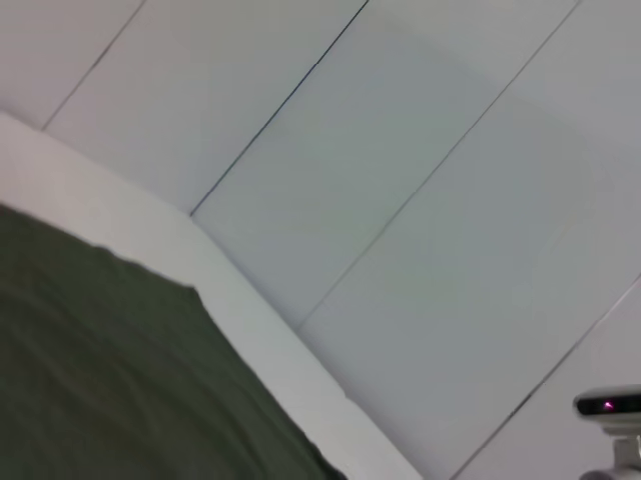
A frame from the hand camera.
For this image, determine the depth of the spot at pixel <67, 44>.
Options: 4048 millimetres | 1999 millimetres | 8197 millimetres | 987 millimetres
987 millimetres
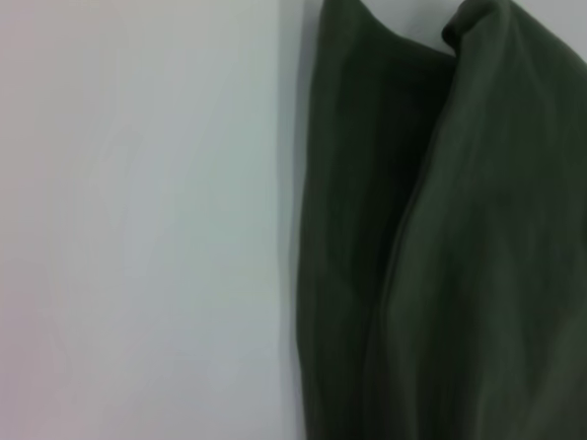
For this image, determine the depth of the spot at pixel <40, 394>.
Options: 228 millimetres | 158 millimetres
158 millimetres
